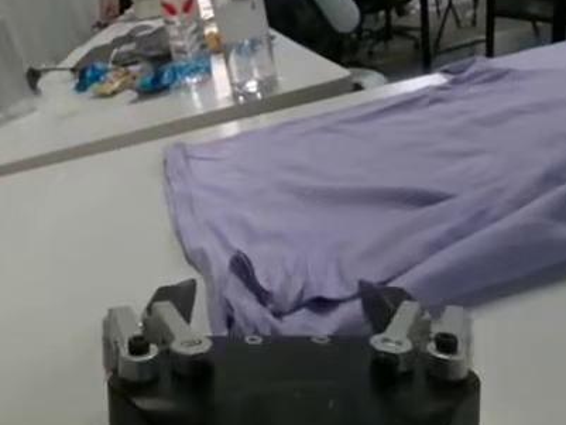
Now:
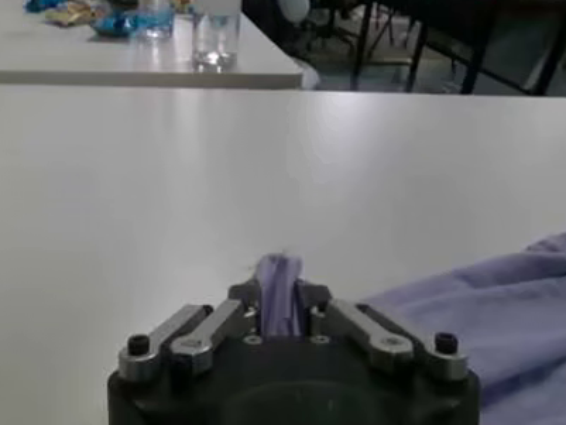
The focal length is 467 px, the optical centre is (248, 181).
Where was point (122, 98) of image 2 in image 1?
[159, 150]
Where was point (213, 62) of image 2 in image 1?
[253, 90]
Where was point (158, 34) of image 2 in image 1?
[197, 78]
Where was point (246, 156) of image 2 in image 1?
[293, 179]
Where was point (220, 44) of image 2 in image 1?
[255, 69]
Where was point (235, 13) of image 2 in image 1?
[262, 33]
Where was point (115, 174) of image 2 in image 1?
[149, 233]
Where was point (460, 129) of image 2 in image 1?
[554, 85]
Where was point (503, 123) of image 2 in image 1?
out of view
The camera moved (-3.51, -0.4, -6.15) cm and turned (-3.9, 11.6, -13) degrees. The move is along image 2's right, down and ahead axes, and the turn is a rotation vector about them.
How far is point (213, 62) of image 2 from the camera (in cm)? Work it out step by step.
Same point in image 1: (253, 90)
Lens distortion: small
With the camera's turn undone = (253, 90) rotated by (3.9, -11.6, 13) degrees = (182, 48)
Parallax in x = 182 − 213 = -31 px
Pixels from centre = 182 − 248 = -66 px
Depth = (focal length × move right − pixels from centre × move ahead) ÷ parallax = (467 × (-3.51) − (-66) × (-6.15)) ÷ (-31) = (-1639.17 − 405.9) ÷ (-31) = -2045.07 ÷ (-31) = 66.0 cm
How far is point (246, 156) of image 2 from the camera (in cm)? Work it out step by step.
Same point in image 1: (293, 179)
Lens distortion: small
With the camera's turn undone = (293, 179) rotated by (3.9, -11.6, 13) degrees = (202, 147)
Parallax in x = 202 − 246 = -44 px
Pixels from centre = 202 − 248 = -46 px
Depth = (focal length × move right − pixels from centre × move ahead) ÷ parallax = (467 × (-3.51) − (-46) × (-6.15)) ÷ (-44) = (-1639.17 − 282.9) ÷ (-44) = -1922.07 ÷ (-44) = 43.7 cm
